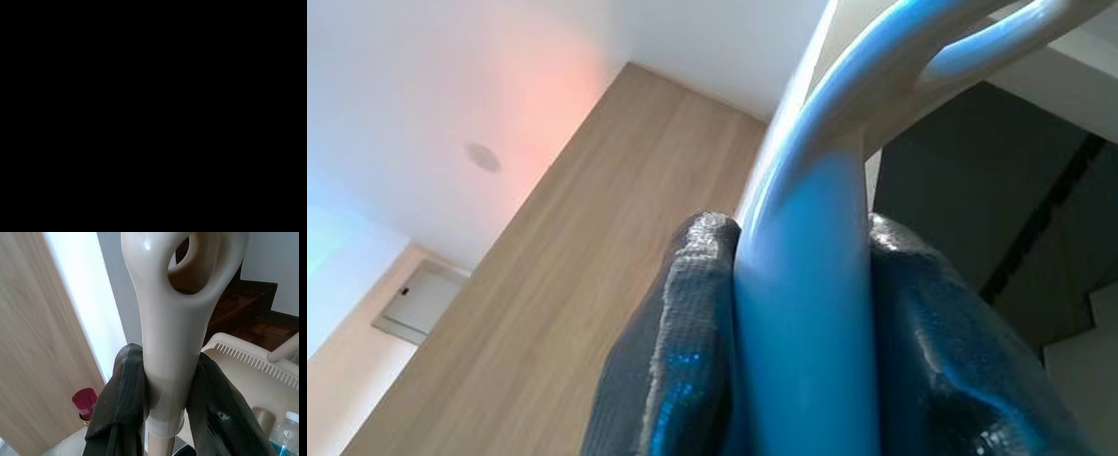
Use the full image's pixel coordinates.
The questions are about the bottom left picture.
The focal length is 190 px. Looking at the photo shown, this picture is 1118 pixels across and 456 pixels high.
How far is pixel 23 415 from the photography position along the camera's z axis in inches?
31.71

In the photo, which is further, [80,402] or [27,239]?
[80,402]

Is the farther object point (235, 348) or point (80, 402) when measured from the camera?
point (80, 402)

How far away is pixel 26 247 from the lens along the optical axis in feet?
1.95

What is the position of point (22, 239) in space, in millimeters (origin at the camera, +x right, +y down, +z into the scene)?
(-388, -317, 584)

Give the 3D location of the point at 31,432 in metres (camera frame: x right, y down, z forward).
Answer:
(-0.527, 0.404, 0.850)

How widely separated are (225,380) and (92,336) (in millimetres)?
659

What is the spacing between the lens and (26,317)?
66.8 centimetres

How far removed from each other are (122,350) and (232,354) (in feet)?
1.21

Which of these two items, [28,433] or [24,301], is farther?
[28,433]

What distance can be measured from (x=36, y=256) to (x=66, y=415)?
2.269 ft

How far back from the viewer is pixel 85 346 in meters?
0.83

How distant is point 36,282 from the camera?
64.6 centimetres

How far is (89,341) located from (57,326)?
0.13 m

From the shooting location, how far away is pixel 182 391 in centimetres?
7.6

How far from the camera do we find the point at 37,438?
0.87m

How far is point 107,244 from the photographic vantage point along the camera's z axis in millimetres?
286
